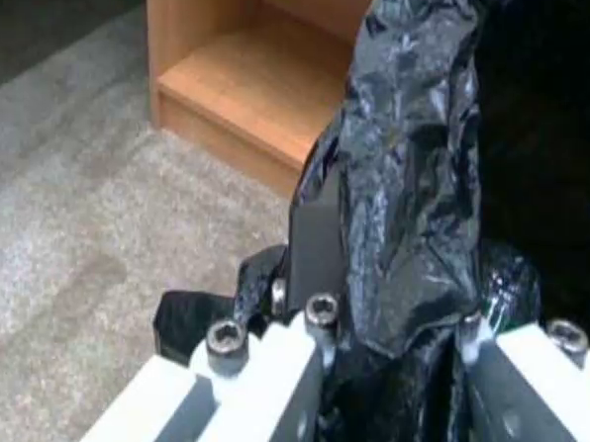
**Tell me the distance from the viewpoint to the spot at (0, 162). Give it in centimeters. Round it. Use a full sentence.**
Measured from the camera, the spot at (0, 162) is 65 cm away.

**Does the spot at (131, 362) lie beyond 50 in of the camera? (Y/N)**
N

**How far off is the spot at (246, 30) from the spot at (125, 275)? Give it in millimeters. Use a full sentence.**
The Euclidean distance from the spot at (125, 275) to the spot at (246, 30) measures 410 mm.

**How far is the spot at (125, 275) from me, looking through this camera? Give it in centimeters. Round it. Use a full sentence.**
The camera sees the spot at (125, 275) at a depth of 58 cm.

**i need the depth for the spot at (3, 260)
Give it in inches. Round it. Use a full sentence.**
The depth of the spot at (3, 260) is 22 in.

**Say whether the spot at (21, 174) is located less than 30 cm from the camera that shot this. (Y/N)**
N

